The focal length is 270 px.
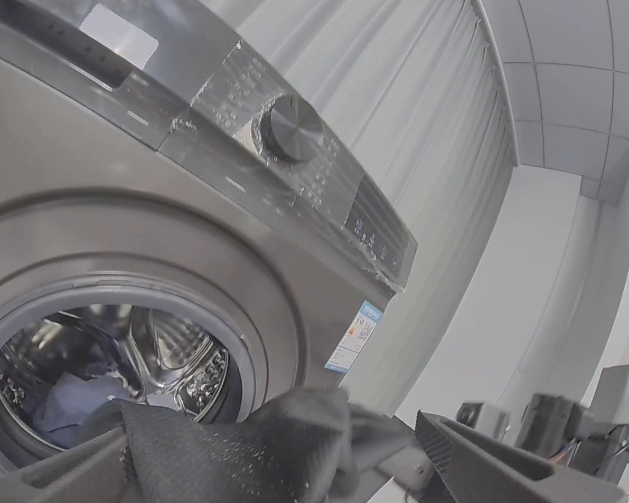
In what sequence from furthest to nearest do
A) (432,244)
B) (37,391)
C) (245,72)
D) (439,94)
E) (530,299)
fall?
(530,299), (432,244), (439,94), (37,391), (245,72)

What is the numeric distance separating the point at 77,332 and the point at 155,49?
0.542 m

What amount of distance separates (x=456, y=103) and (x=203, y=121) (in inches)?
71.13

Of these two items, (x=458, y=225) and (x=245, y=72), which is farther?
(x=458, y=225)

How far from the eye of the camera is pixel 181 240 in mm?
211

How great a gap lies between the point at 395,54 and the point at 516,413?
8.552ft

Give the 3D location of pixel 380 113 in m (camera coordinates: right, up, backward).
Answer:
(0.280, 0.573, -1.087)

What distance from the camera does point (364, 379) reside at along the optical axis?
1635mm

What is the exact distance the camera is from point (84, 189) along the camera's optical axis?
14.8 centimetres

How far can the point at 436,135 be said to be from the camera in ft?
4.636

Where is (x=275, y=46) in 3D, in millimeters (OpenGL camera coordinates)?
(-101, 636, -739)

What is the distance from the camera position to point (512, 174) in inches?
103.21

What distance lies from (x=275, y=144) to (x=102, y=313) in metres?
0.453

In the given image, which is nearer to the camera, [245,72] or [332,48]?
[245,72]

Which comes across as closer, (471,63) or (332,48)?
(332,48)

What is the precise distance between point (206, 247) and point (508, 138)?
10.445 ft

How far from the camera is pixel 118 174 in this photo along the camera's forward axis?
160 mm

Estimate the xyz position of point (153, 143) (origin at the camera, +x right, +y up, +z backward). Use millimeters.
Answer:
(-110, 79, -168)

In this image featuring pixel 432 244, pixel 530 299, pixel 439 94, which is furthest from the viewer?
pixel 530 299

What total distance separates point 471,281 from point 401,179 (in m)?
1.668

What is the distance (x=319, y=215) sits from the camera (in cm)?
27.1

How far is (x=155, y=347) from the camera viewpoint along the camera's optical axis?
1.641ft

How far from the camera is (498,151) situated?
219.6cm
